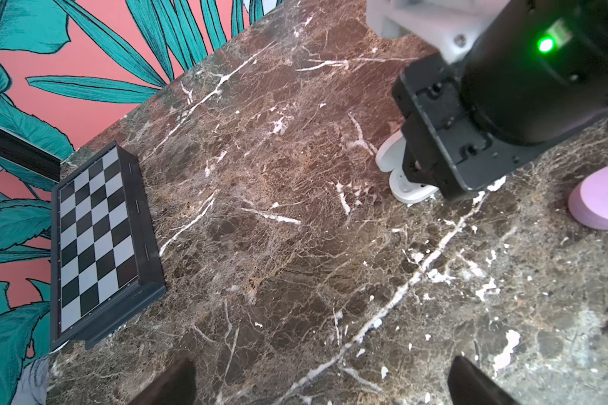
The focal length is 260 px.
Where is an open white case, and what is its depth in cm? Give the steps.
Pixel: (406, 191)
Opposite edges: (383, 142), (421, 201)
Apparent size = √((421 − 383)² + (201 − 142)²) = 70 px
Real size ≈ 6.2 cm
Depth = focal length × real size ÷ apparent size = 260 × 6.2 ÷ 70 = 23.0 cm
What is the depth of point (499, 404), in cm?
7.0
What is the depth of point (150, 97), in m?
0.486
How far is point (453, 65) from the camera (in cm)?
12.7
